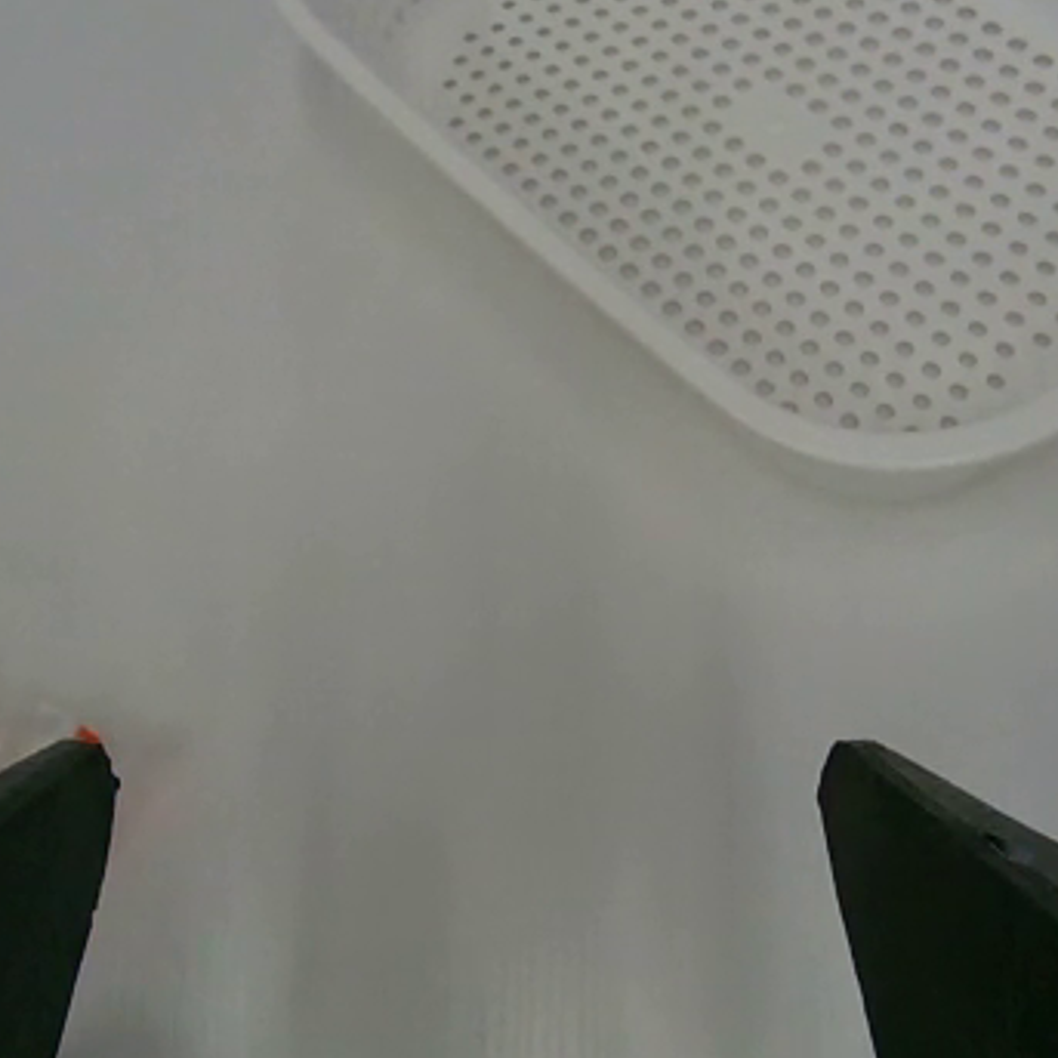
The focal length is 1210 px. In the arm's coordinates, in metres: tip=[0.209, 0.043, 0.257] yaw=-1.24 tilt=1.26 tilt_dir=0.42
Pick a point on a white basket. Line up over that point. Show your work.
White basket: at (914, 140)
Going straight down, the gripper lands at: (675, 947)
Offset right in the image ≈ 0.103 m
Offset up in the image ≈ 0.278 m
Image right, in the arm's axes = (cos(yaw), sin(yaw)) = (cos(-1.24), sin(-1.24)) = (0.325, -0.946)
Image up, in the arm's axes = (-sin(yaw), cos(yaw)) = (0.946, 0.325)
Move = offset right × image right + offset up × image up = 0.103 × (0.325, -0.946) + 0.278 × (0.946, 0.325) = (0.296, -0.007) m
Target = tip + move = (0.209, 0.043) + (0.296, -0.007) = (0.505, 0.036) m
Length of the move = √(0.296² + (-0.007)²) = 0.296 m
Lined up to begin with (within 0.02 m)? 0.296 ≥ 0.02, so no
